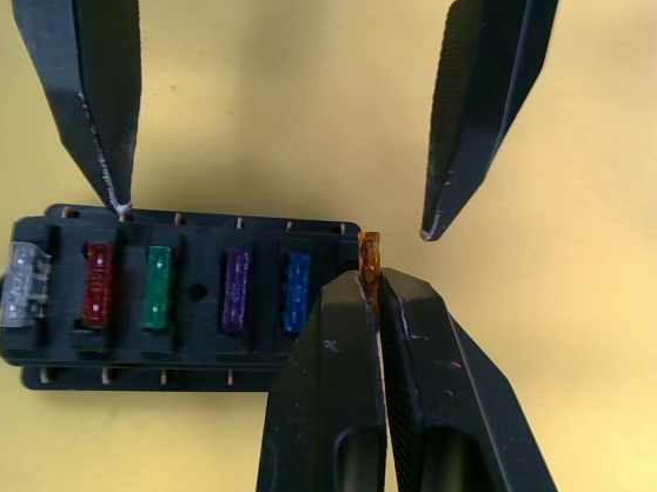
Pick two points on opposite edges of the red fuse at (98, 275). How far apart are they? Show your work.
Actual size ≈ 2.1 cm
Edges: (95, 328), (101, 243)
Size in the image = √((101 − 95)² + (328 − 243)²) = 85 px
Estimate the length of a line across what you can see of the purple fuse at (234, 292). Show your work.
Actual size ≈ 2.1 cm
Edges: (231, 332), (239, 251)
Size in the image = √((239 − 231)² + (332 − 251)²) = 81 px
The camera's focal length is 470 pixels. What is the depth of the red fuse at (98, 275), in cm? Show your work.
Depth = focal length × actual size ÷ size in the image = 470 × 2.1 ÷ 85 = 11.6 cm
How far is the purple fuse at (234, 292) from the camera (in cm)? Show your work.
Depth = focal length × actual size ÷ size in the image = 470 × 2.1 ÷ 81 = 12.2 cm
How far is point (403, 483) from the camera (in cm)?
6.7
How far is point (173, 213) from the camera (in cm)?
12.9
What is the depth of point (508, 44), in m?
0.088
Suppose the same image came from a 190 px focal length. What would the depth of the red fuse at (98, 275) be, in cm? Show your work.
Depth = focal length × actual size ÷ size in the image = 190 × 2.1 ÷ 85 = 4.7 cm
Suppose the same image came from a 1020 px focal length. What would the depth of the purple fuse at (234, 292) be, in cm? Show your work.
Depth = focal length × actual size ÷ size in the image = 1020 × 2.1 ÷ 81 = 26.4 cm
